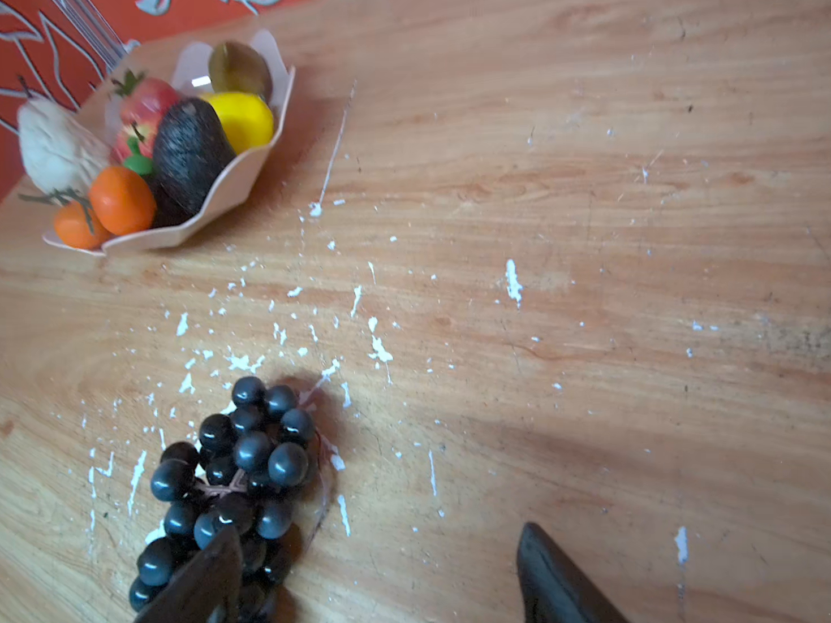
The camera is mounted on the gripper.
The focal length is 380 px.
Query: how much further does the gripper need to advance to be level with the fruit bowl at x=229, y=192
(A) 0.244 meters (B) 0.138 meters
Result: A
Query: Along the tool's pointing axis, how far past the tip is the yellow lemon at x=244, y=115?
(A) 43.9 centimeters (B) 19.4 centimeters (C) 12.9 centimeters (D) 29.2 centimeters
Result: D
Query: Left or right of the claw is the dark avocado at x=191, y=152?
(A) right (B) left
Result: B
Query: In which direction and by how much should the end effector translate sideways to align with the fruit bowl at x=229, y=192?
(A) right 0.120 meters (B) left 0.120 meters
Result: B
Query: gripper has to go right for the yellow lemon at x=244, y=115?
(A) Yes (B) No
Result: B
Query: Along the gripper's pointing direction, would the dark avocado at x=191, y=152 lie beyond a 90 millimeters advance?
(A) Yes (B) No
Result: A
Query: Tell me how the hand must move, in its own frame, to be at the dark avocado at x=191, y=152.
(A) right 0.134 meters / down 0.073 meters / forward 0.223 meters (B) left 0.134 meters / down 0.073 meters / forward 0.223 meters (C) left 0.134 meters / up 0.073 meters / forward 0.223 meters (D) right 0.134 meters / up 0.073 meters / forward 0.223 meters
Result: C
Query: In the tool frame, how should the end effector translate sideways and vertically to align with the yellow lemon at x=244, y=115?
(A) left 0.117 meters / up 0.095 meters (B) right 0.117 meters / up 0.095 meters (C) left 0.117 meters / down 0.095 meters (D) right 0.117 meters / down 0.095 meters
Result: A
